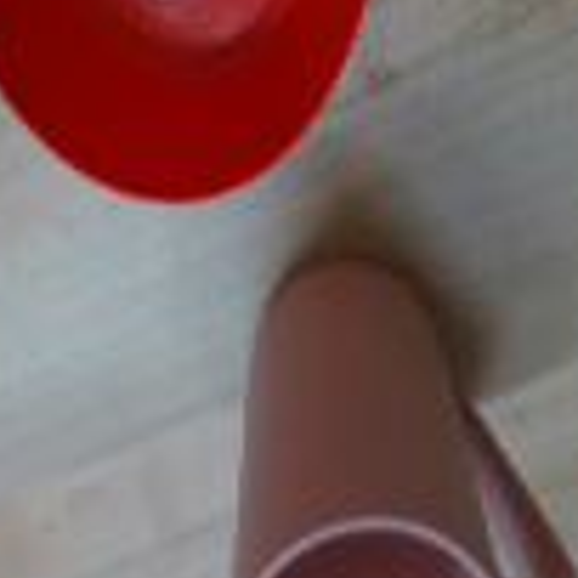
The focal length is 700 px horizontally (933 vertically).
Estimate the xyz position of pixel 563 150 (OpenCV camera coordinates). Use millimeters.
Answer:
(92, -35, 234)

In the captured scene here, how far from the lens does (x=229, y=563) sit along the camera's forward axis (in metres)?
0.288

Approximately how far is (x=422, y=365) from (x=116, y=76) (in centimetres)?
11.3

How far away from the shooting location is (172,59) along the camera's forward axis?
22.1 centimetres

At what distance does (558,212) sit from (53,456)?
19.7 cm

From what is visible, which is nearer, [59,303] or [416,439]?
[416,439]

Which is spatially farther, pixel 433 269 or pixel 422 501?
pixel 433 269

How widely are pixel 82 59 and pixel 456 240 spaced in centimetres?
13.0

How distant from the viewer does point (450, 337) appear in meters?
0.257

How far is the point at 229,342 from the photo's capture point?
256 millimetres

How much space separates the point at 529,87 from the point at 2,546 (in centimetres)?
23.8

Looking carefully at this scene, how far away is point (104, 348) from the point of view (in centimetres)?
25.6

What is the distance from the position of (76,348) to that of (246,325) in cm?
6.2

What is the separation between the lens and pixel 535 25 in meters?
0.221

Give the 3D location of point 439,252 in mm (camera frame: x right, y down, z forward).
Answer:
(53, -10, 245)

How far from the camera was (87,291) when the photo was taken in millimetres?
249

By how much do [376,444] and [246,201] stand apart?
0.088 m

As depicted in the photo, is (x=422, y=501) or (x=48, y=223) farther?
(x=48, y=223)

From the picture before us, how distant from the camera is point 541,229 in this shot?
243 millimetres

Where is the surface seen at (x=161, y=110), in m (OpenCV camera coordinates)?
(-0.038, -0.040, 0.212)

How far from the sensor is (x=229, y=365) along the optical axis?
0.259 m
